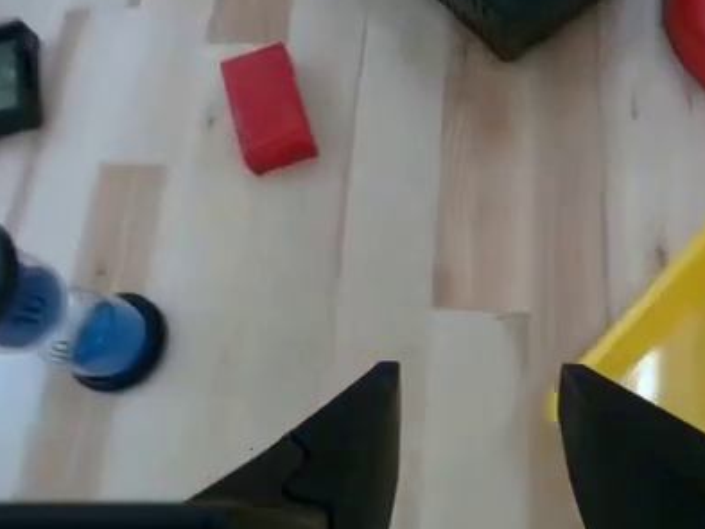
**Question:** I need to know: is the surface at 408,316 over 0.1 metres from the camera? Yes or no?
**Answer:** yes

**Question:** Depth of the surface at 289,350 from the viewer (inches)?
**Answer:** Approximately 10.5 inches.

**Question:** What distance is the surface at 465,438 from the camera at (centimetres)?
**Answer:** 23.8 centimetres.

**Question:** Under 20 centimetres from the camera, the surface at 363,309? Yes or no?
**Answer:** no

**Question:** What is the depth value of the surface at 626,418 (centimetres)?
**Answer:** It's 7.6 centimetres away.

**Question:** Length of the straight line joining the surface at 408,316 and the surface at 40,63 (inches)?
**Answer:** Roughly 10.2 inches.

